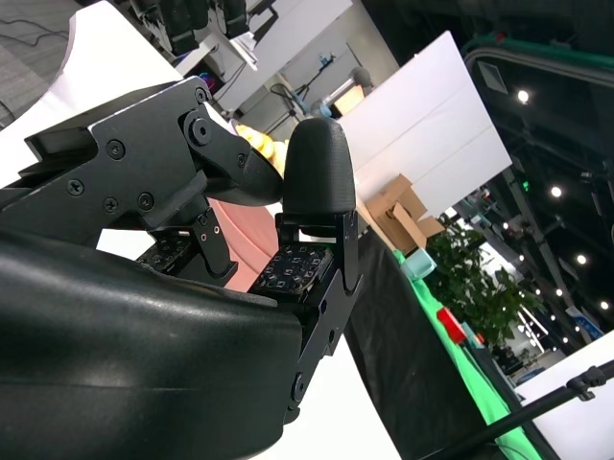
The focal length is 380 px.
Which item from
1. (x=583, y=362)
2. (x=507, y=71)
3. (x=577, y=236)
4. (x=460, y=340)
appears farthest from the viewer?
(x=577, y=236)

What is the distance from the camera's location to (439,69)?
7.508ft

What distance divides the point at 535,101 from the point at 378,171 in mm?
2399

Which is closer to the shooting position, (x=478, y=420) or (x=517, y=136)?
(x=478, y=420)

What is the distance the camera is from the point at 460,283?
352.2 cm

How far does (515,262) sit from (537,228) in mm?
542

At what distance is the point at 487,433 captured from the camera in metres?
0.734

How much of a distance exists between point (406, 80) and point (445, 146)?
52.5cm

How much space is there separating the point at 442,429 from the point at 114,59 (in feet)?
3.114

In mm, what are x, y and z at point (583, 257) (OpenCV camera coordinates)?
(3299, 297, 4501)

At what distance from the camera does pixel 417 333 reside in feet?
3.374

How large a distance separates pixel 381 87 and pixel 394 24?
2675 millimetres

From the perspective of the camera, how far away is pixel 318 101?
282.4 cm

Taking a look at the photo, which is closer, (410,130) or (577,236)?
(410,130)

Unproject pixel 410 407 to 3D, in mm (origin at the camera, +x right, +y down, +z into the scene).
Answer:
(239, 418, 896)

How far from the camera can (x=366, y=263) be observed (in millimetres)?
1233

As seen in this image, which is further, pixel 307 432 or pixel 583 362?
pixel 583 362

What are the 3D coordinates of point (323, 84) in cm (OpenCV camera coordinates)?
(16.5, -173.4, 442.3)

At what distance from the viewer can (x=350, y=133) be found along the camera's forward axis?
240.8 centimetres

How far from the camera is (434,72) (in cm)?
229.4

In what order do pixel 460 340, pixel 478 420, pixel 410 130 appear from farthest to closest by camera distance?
pixel 410 130 > pixel 460 340 > pixel 478 420

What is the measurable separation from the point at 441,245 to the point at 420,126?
158.5 centimetres

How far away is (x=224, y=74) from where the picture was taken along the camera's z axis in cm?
275.1
